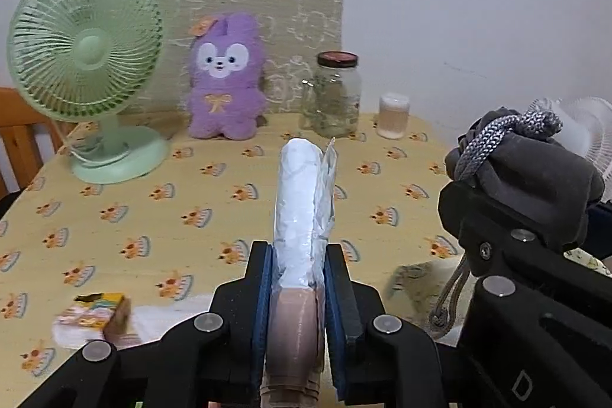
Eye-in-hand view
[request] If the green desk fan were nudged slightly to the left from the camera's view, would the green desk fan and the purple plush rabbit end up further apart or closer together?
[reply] Further apart
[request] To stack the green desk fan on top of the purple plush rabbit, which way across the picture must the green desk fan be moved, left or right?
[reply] Right
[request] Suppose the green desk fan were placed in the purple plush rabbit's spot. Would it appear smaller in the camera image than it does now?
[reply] Yes
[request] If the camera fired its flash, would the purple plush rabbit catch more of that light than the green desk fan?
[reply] No
